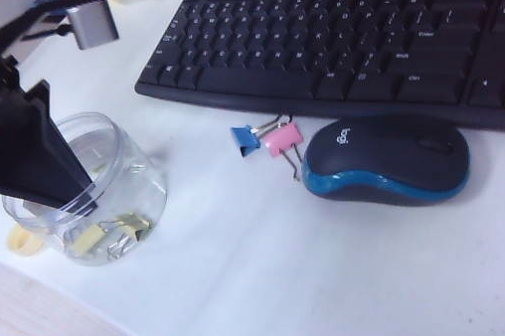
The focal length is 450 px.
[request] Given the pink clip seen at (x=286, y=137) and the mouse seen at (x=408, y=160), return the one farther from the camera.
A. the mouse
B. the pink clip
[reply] B
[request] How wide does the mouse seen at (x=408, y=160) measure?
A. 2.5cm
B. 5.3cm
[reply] B
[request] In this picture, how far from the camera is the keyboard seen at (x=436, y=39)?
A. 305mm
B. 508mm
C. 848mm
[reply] A
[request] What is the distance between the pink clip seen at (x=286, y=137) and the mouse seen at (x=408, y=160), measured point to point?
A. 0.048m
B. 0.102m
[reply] B
